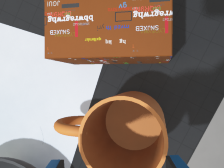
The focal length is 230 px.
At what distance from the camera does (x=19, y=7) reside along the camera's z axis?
291 mm

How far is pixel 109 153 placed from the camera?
0.741ft

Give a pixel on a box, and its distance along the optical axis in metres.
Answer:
(108, 30), 0.190 metres

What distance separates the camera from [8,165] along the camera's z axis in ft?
0.913

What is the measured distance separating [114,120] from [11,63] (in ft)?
0.501

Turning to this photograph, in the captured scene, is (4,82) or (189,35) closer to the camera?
(189,35)

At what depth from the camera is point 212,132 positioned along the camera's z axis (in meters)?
1.128

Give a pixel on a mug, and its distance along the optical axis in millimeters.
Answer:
(120, 133), 262 millimeters

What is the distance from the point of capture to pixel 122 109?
0.261m

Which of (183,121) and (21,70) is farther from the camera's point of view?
(21,70)

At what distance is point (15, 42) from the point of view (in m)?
0.292

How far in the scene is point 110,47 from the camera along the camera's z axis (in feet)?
0.623

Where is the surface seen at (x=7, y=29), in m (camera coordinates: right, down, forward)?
(-0.135, -0.071, 0.294)

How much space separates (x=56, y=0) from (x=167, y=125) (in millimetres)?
173

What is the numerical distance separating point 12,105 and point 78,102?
3.56 inches

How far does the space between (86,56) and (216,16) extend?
0.152 m

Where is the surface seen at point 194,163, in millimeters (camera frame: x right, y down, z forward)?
(416, 402, 1147)

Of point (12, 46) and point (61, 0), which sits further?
point (12, 46)

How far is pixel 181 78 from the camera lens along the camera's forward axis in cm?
25.2
